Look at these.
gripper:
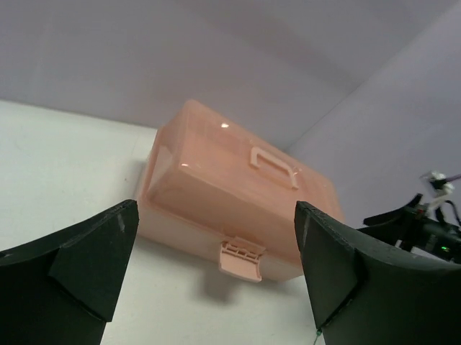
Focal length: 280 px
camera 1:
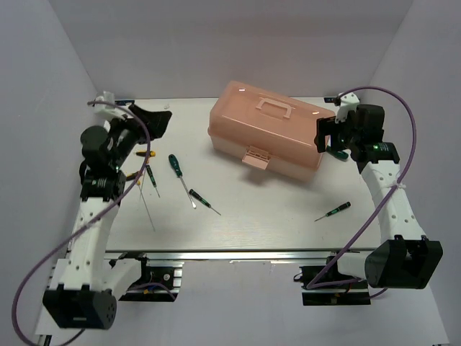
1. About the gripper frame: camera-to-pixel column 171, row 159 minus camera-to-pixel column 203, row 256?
-5.3 inches.
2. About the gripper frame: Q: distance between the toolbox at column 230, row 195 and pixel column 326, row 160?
24.6 inches.
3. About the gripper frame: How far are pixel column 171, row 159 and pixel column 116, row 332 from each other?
10.7 inches.
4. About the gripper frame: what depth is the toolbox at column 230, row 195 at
17.6 inches.
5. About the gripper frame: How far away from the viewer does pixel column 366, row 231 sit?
20.1 inches.
